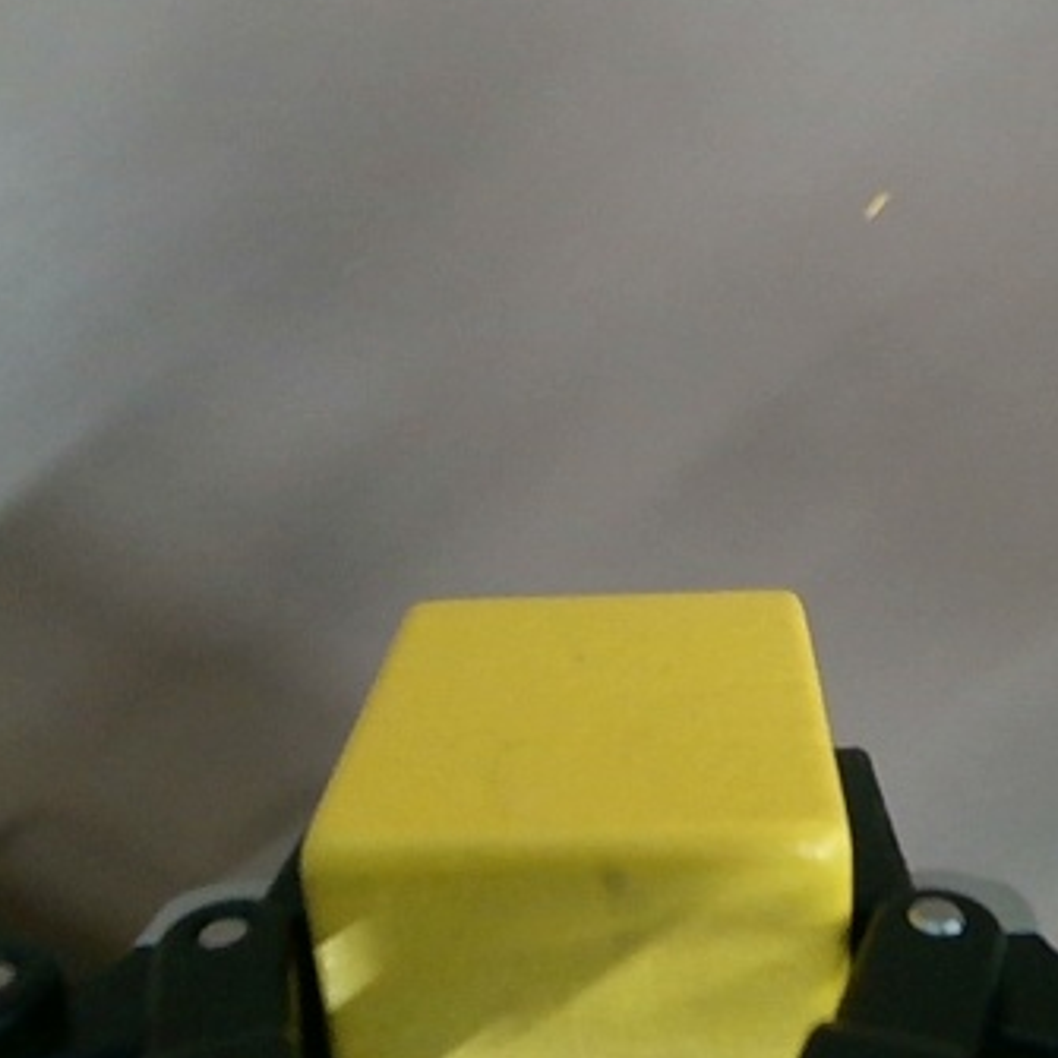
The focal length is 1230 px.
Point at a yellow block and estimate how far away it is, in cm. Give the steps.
Pixel: (579, 841)
Opposite edges: (304, 852), (847, 852)
Size in pixels = 847 - 304 = 543 px
Actual size ≈ 4.9 cm
Depth = focal length * actual size / size in pixels = 1230 * 4.9 / 543 = 11.1 cm
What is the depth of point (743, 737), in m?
0.122
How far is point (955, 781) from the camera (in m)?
0.533
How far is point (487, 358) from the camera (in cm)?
41.6
